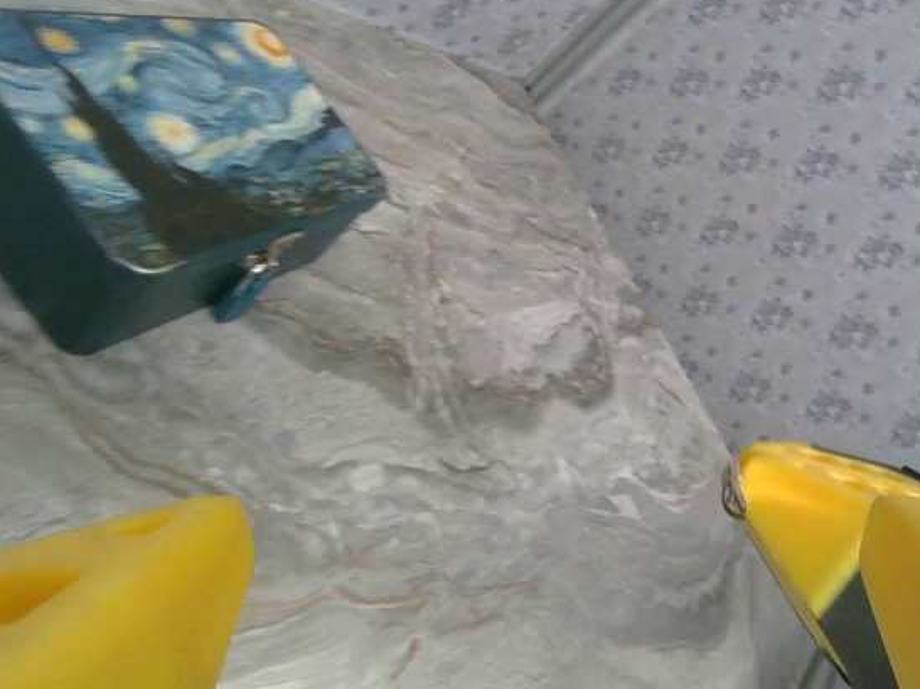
the starry-night painted box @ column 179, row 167 horizontal side vs hand: Left.
the starry-night painted box depth along approach from the jaw tips: 212 mm.
